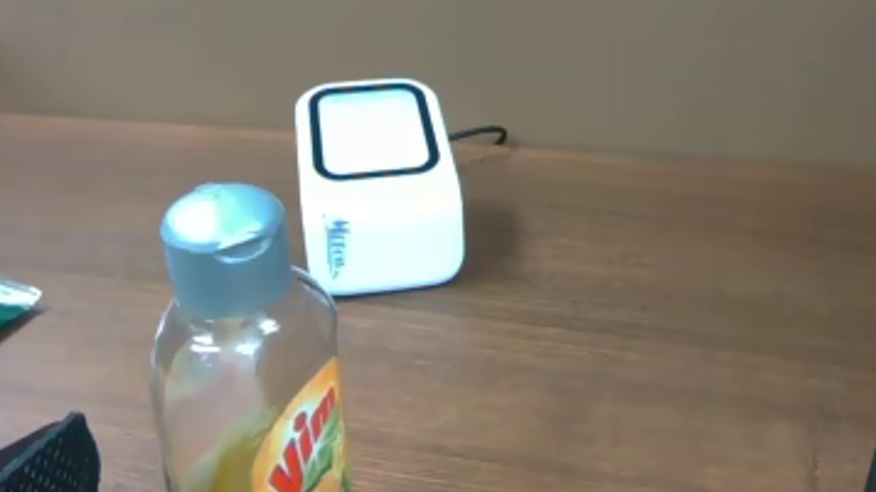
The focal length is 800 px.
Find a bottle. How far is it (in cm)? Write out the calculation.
Location: (247, 380)
Edges: (155, 415), (340, 392)
Span in pixels = √((340 − 155)² + (415 − 392)²) = 186 px
True span ≈ 5.0 cm
Depth = focal length × true span ÷ span in pixels = 800 × 5.0 ÷ 186 = 21.5 cm
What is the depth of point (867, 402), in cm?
37.2
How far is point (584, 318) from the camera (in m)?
0.434
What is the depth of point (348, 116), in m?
0.484
